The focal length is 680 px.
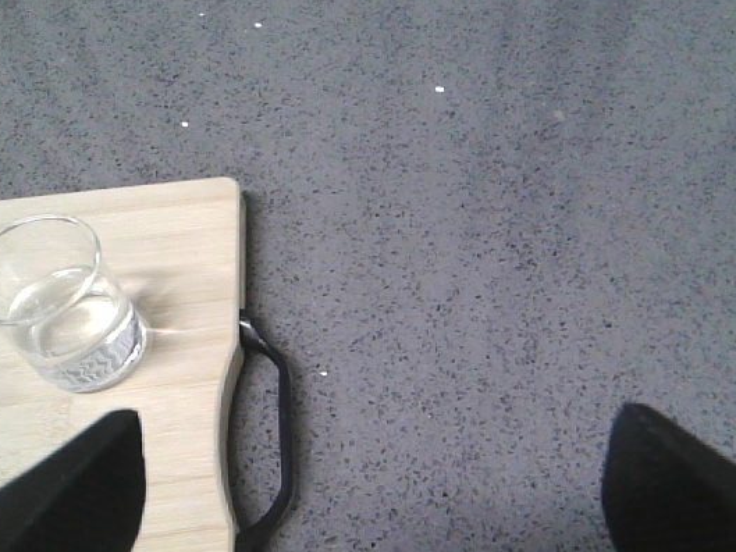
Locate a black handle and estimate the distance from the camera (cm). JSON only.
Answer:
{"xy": [285, 431], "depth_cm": 28.0}

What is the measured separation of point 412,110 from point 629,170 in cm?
12.7

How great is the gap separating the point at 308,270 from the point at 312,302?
0.064 ft

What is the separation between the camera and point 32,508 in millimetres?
83

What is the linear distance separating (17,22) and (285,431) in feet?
1.218

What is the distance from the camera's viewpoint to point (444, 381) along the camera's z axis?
0.971 ft

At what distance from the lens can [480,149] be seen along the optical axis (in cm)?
38.0

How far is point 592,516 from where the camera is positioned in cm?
26.0

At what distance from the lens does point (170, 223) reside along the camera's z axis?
1.099 ft

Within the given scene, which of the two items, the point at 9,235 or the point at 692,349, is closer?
the point at 9,235

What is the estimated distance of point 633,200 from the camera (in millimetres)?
351

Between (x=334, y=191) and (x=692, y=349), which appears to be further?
(x=334, y=191)

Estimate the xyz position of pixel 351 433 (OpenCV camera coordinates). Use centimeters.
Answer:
(-0.7, 6.5, 28.5)

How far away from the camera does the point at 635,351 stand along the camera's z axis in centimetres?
30.0

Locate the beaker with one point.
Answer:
(54, 301)

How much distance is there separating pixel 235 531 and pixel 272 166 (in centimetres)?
20.2

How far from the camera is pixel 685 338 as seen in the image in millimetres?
302

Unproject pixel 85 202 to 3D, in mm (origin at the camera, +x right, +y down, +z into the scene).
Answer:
(-141, -37, 347)

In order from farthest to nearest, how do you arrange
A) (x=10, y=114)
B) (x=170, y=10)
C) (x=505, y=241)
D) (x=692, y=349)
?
(x=170, y=10)
(x=10, y=114)
(x=505, y=241)
(x=692, y=349)
